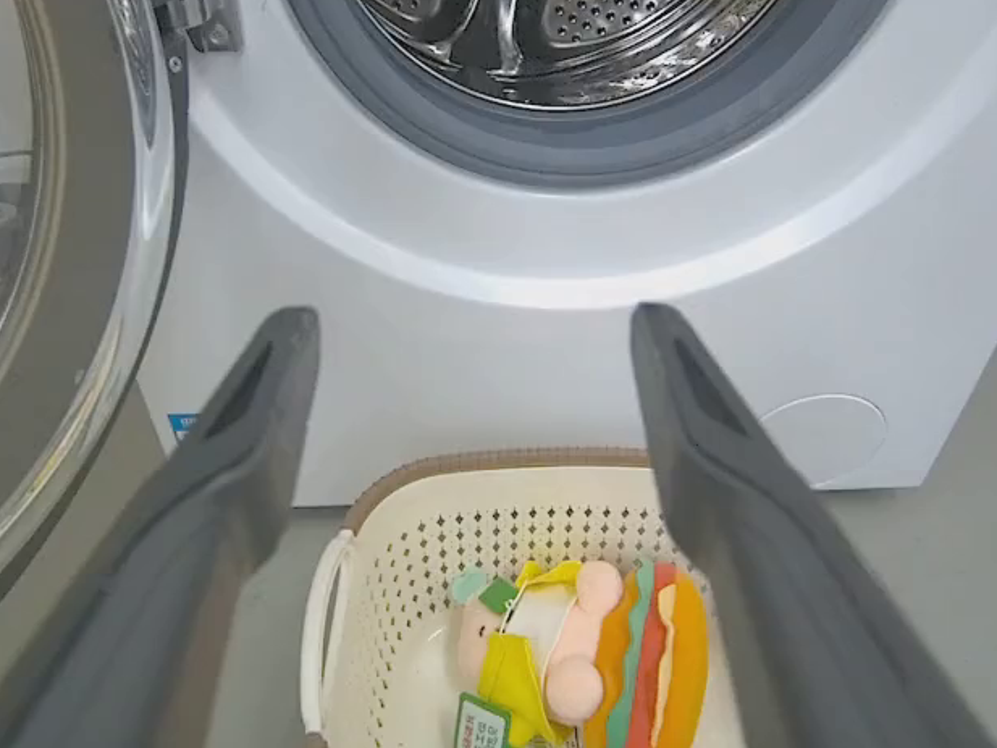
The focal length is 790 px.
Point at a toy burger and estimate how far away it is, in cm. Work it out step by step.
Position in the image: (582, 638)
Edges: (464, 681), (705, 681)
Size in the image = 705 - 464 = 241 px
Real size: about 15.2 cm
Depth = focal length * real size / size in the image = 790 * 15.2 / 241 = 49.8 cm
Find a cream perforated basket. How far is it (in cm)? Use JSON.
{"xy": [495, 509], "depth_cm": 54.0}
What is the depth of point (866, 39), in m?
0.437
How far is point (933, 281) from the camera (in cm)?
51.2
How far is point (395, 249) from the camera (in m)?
0.506
